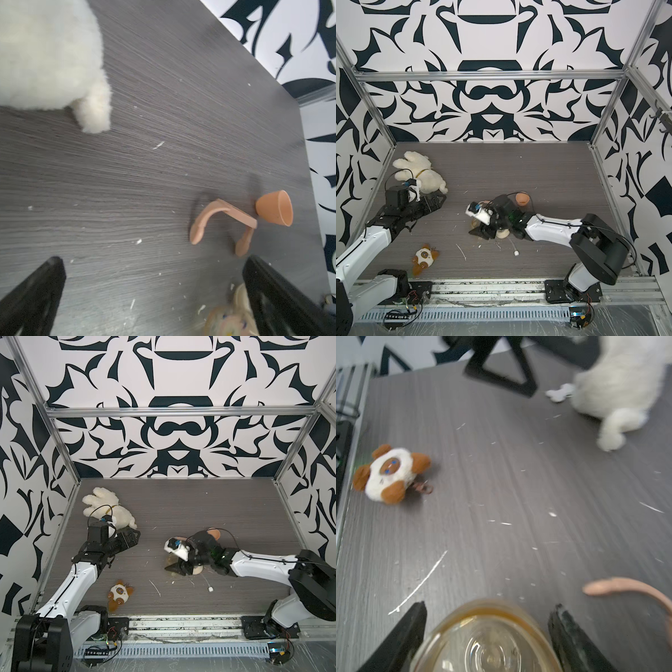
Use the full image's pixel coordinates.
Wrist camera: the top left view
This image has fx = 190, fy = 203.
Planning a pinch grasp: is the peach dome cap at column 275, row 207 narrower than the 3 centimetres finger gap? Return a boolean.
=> False
